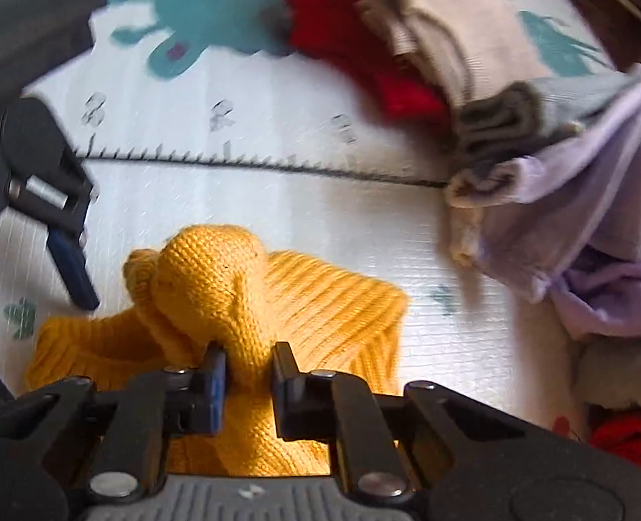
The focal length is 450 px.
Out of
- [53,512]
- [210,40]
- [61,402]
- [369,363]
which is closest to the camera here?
[53,512]

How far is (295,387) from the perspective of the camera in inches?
4.02

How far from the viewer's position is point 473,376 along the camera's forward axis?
13.75 inches

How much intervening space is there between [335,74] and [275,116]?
92mm

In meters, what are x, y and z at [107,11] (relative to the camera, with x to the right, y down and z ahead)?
(-0.202, -0.249, 0.372)

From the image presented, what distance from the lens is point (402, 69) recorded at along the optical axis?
0.406 m

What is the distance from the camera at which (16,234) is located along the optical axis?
26.8 cm

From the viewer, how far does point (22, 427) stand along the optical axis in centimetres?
6.8

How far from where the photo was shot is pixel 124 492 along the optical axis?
53 millimetres

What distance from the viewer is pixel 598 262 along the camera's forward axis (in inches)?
14.63

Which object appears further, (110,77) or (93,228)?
(110,77)

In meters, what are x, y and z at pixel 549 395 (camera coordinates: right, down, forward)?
(0.212, 0.121, 0.370)

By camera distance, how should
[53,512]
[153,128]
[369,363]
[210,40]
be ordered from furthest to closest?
1. [210,40]
2. [153,128]
3. [369,363]
4. [53,512]

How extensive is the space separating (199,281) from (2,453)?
0.256 feet

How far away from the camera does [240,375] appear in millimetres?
125

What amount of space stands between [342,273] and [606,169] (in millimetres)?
232

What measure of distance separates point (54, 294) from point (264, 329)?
20.8cm

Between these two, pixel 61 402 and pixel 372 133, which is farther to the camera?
pixel 372 133

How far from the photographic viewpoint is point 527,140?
30.9 cm

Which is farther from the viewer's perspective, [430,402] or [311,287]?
[311,287]

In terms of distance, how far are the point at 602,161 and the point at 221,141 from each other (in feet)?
1.023

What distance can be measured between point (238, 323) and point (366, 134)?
0.317 metres

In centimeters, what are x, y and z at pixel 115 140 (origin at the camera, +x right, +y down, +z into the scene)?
(-15.7, -9.3, 32.2)
